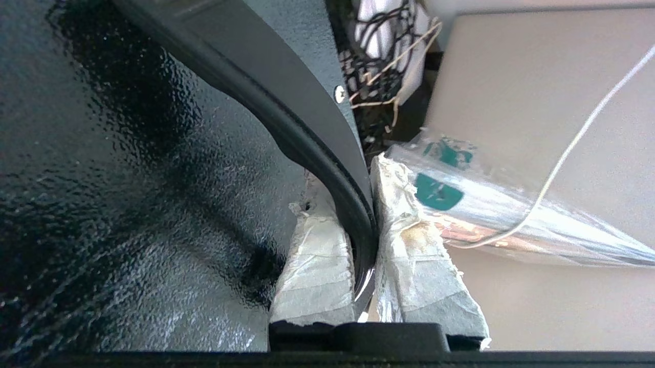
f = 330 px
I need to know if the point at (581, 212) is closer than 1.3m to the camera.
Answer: yep
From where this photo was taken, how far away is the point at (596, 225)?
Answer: 0.524m
